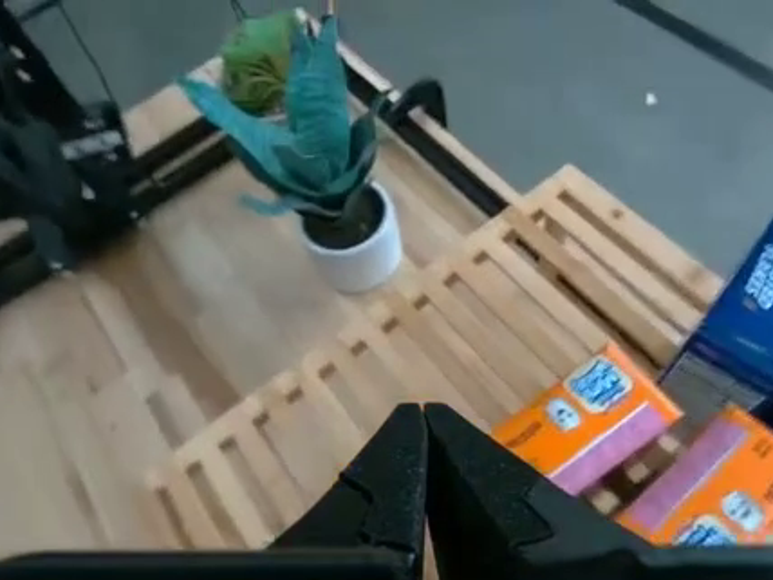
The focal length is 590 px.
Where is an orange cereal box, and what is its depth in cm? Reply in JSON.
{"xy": [591, 421], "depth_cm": 23.0}
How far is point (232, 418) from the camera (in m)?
0.40
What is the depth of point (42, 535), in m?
0.56
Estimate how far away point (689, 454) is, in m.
0.22
